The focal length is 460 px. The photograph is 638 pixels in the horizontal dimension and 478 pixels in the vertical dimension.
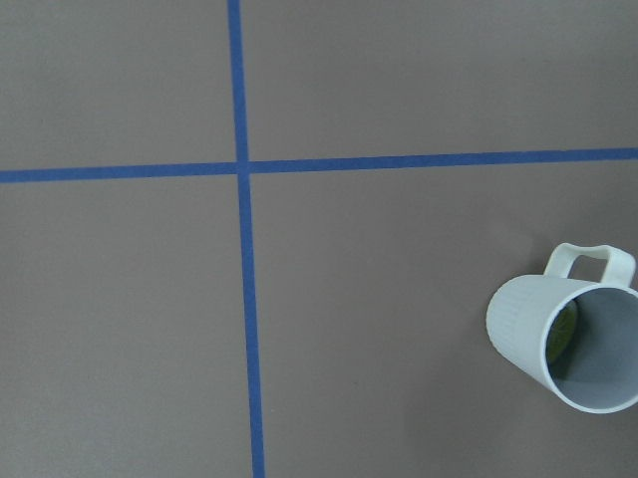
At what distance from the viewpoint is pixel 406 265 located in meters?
0.371

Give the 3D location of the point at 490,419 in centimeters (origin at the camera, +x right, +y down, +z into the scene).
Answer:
(14.1, 14.6, 38.0)

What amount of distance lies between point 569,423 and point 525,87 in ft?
0.914

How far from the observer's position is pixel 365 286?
371mm

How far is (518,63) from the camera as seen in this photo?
1.210 ft

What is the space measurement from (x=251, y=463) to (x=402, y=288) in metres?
0.187

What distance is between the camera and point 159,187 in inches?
14.25

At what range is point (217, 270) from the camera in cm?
36.7

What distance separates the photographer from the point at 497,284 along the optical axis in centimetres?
37.4

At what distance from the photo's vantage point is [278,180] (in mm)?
365

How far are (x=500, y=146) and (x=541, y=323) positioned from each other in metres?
0.149

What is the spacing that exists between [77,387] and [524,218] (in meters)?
0.382

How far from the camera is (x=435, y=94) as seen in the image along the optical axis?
367 mm

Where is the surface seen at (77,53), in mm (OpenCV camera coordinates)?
(-187, -145, 356)
